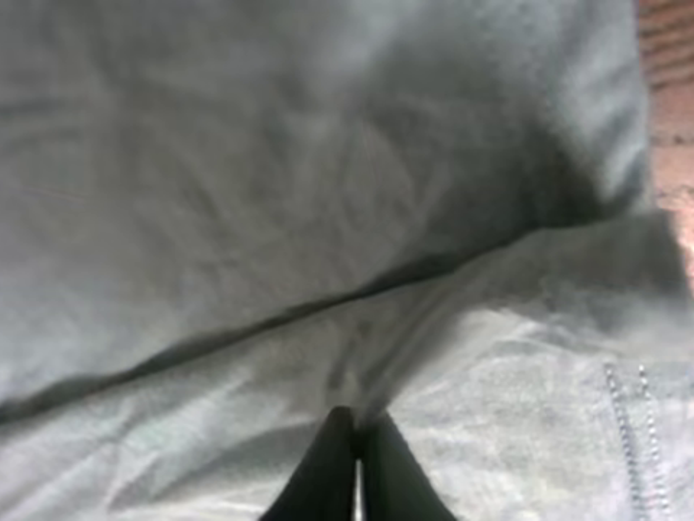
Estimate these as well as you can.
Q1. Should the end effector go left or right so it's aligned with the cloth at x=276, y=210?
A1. left

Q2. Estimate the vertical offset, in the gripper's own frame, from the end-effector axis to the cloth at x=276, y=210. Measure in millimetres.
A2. up: 40 mm

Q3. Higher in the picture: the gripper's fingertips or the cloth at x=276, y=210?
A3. the cloth at x=276, y=210

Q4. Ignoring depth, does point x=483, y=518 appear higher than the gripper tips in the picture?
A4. no

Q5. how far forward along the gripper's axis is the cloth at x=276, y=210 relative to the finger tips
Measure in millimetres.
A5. 19 mm

